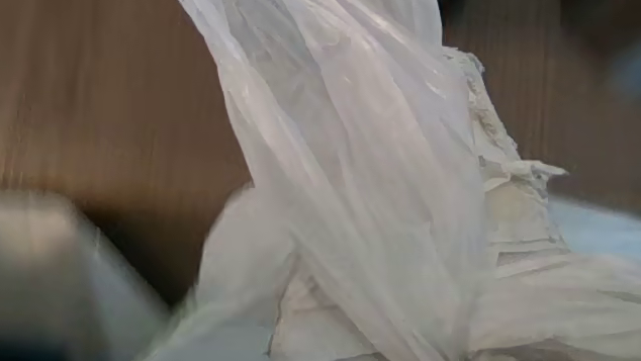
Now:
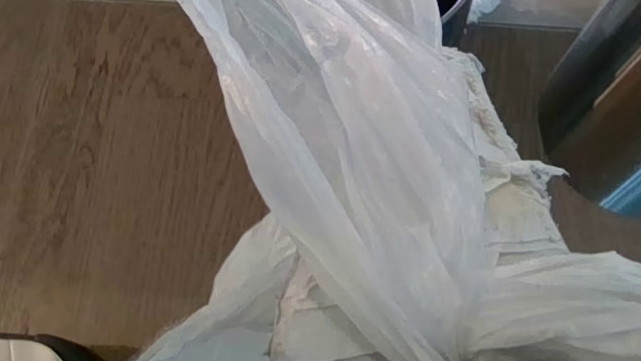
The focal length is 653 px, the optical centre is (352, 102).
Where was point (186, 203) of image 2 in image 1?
[196, 63]
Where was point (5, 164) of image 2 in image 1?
[12, 19]
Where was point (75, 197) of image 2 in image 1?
[85, 55]
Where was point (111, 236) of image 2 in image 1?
[123, 93]
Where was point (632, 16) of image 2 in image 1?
out of view
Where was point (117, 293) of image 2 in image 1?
[133, 149]
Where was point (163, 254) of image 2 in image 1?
[175, 112]
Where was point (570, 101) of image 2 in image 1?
out of view
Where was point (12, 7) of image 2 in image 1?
out of view
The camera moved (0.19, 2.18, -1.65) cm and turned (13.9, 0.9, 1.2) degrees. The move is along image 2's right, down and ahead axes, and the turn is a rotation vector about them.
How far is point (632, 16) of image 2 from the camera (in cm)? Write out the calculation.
Match in image 1: out of view, so can't triangulate
Depth by eye ~ 55.8 cm
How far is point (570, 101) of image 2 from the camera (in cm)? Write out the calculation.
Match in image 1: out of view, so can't triangulate
Depth by eye ~ 69.6 cm
